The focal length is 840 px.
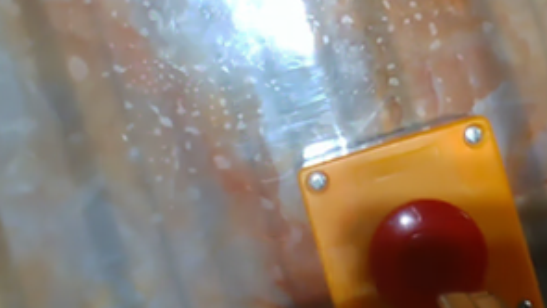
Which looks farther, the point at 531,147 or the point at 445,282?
the point at 531,147

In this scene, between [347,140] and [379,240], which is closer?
[379,240]

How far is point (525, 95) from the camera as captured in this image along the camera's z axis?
356mm

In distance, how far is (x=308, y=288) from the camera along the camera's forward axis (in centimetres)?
36.4

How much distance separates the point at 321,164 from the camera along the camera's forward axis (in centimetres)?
29.7

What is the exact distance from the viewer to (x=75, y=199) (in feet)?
1.197

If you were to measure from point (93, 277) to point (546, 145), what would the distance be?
0.664 ft

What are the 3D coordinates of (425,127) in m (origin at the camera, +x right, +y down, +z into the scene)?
(0.066, -0.012, 0.358)

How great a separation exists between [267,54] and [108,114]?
0.238ft

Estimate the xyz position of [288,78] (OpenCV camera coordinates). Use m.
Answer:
(0.006, -0.032, 0.359)

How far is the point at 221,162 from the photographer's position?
362mm

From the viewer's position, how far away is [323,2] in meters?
0.356

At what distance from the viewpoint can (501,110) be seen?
0.356 metres

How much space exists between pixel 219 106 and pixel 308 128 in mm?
39

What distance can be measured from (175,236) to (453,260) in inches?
5.32

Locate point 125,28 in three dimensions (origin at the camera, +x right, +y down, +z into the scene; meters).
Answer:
(-0.063, -0.053, 0.360)

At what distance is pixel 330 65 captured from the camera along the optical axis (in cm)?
35.8

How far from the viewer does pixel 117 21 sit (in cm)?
36.0

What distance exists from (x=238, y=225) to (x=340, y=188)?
0.080 meters

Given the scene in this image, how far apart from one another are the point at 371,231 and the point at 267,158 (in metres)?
0.080
